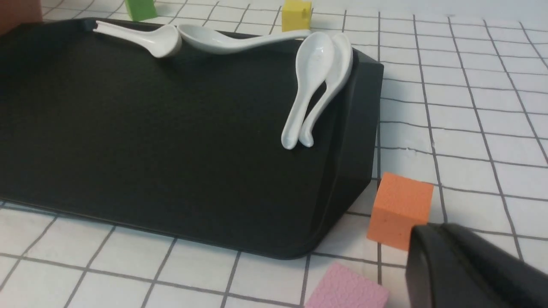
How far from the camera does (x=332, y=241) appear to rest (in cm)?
28.5

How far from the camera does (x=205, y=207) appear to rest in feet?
1.00

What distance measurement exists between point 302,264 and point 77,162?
0.712 feet

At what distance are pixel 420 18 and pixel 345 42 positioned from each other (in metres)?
0.19

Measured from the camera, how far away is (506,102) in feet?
1.35

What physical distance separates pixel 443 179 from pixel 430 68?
18.6 centimetres

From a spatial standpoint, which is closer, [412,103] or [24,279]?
[24,279]

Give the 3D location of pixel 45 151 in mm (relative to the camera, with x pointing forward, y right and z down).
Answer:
(351, -212, -9)

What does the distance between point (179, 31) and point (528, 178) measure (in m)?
0.38

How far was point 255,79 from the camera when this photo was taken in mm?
439

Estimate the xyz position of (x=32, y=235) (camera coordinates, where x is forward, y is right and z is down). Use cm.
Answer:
(29.0, -18.6, 5.6)

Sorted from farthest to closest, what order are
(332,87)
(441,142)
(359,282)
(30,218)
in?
(332,87)
(441,142)
(30,218)
(359,282)

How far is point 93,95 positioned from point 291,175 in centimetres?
23.7

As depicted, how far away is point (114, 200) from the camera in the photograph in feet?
1.02

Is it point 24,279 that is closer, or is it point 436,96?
point 24,279

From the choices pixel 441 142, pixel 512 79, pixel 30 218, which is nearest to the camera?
pixel 30 218

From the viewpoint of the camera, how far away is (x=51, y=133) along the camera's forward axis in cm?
36.8

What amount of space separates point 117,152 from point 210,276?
15.7cm

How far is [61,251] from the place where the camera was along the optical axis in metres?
0.28

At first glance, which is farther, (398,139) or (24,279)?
(398,139)

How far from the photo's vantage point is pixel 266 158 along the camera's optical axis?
0.34 meters

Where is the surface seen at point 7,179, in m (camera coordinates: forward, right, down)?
(0.326, -0.230, 0.016)

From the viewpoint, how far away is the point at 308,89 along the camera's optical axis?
41.0cm
